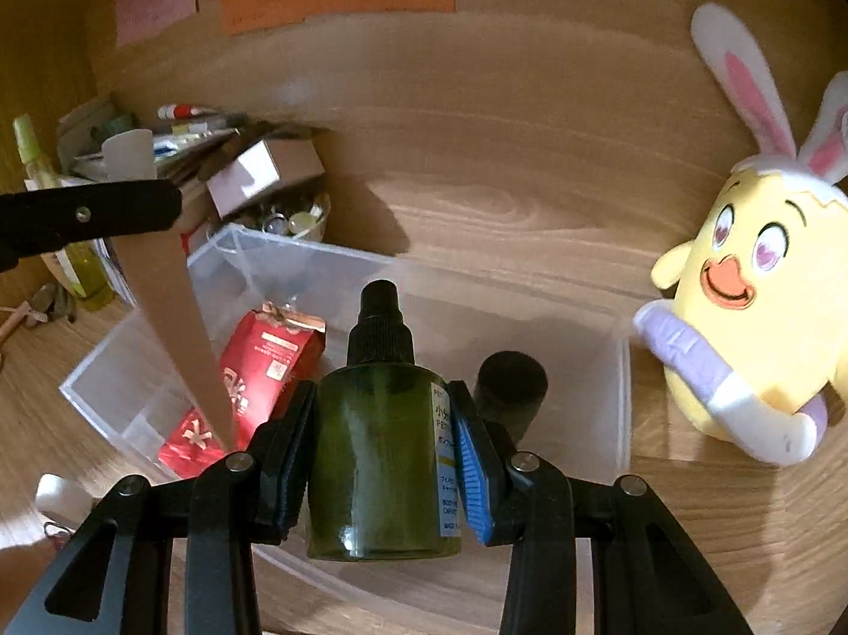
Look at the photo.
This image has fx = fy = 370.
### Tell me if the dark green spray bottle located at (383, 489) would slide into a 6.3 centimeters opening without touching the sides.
Yep

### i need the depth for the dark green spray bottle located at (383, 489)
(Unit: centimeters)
About 7.6 centimeters

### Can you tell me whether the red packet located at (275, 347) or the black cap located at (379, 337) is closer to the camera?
The black cap

